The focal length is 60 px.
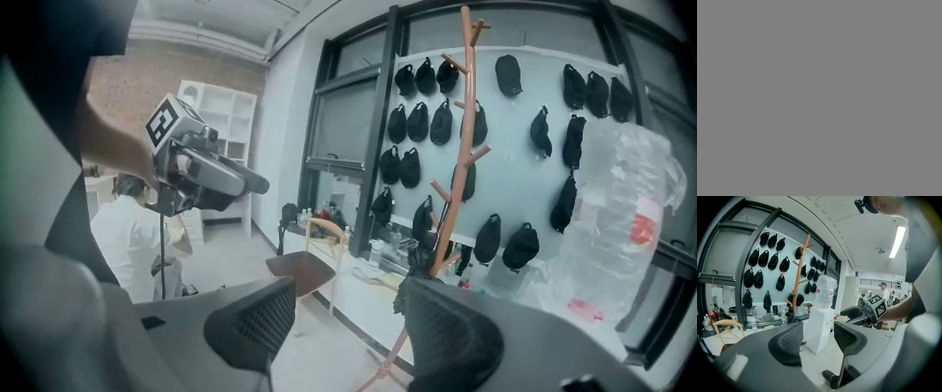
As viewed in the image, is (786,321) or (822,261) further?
(822,261)

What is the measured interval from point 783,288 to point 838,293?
1940 millimetres

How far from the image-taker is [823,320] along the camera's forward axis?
2.313 ft

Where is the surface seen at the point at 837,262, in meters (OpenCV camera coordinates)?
(0.795, -1.362, 2.324)

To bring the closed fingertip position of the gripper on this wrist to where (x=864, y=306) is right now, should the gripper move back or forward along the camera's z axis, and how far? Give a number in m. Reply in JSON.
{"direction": "forward", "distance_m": 0.116}

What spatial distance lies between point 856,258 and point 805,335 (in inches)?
139.64

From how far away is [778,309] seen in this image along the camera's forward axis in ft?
3.319

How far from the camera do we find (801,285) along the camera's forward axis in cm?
117.4

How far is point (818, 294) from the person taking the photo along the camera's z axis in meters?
0.817

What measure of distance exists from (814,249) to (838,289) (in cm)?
168.1

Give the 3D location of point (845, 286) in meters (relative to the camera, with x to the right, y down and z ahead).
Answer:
(0.992, -0.271, 2.123)

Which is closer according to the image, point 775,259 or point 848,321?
point 848,321

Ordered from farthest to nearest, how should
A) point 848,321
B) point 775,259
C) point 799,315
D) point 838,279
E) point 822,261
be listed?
point 838,279 > point 822,261 > point 799,315 > point 775,259 > point 848,321

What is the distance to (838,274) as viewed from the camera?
2.201m

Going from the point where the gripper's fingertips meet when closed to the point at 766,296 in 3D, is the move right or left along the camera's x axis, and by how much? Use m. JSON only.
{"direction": "left", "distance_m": 0.798}

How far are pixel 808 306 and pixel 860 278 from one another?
259.08 inches

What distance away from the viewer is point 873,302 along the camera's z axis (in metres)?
0.192

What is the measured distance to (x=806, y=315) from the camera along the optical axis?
1429 mm

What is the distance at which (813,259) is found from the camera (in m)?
1.256

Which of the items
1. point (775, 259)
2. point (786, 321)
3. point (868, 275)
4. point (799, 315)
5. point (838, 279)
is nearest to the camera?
point (775, 259)

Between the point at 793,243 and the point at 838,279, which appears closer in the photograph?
the point at 793,243

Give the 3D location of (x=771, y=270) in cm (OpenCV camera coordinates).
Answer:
(-75.5, -36.2, 71.6)

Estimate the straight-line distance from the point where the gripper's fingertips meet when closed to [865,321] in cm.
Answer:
21.4

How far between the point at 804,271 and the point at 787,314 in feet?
2.940

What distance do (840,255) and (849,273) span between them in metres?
1.075

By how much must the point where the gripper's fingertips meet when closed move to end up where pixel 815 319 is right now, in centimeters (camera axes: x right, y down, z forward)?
(-7.4, 31.5, 68.0)

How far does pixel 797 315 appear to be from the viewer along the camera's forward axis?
1314 millimetres
